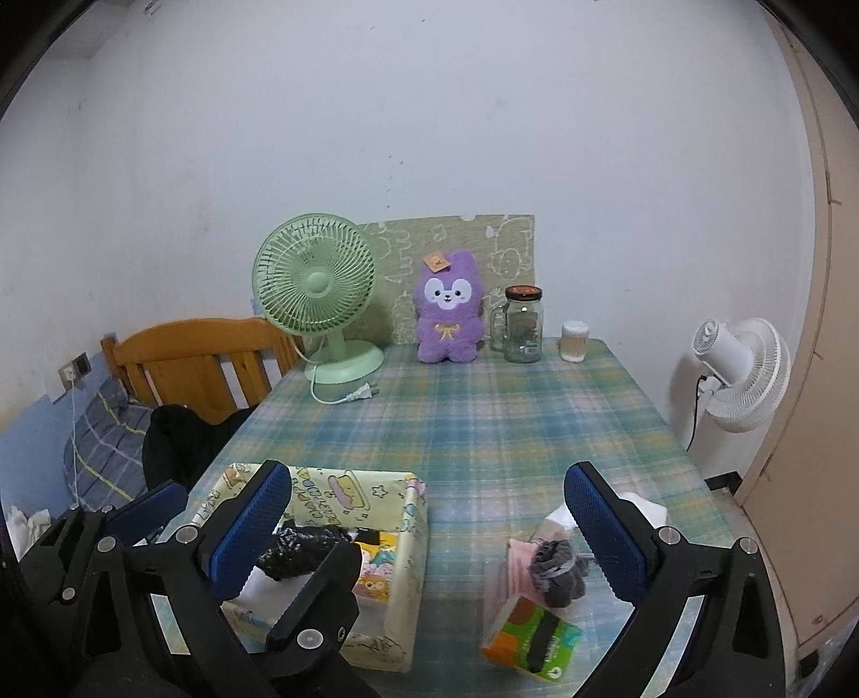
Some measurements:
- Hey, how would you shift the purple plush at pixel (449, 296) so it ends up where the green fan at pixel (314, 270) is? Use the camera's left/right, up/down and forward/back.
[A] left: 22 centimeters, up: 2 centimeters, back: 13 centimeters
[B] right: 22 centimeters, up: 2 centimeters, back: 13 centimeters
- [A]
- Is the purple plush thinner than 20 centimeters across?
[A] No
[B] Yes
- [B]
